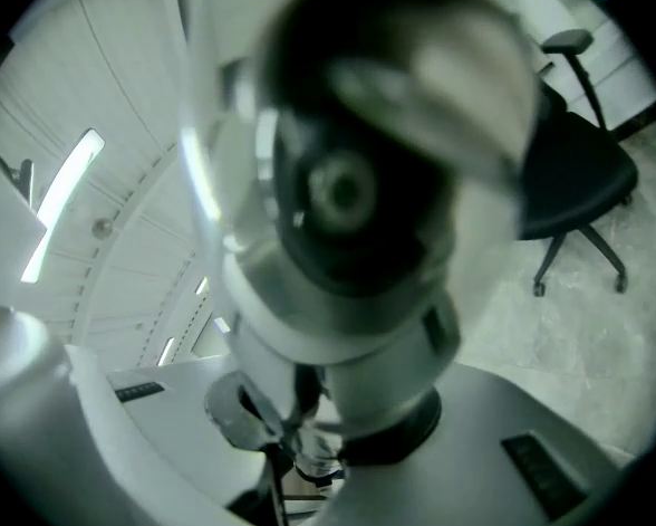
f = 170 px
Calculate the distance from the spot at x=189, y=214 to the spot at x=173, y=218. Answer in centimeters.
32.1 cm.
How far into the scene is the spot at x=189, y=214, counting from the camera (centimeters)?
216.0 cm.
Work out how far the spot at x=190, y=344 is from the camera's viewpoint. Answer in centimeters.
401.9 cm.
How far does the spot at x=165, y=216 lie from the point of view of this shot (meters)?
1.693 m.
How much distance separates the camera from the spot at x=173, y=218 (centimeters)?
186.5 cm.
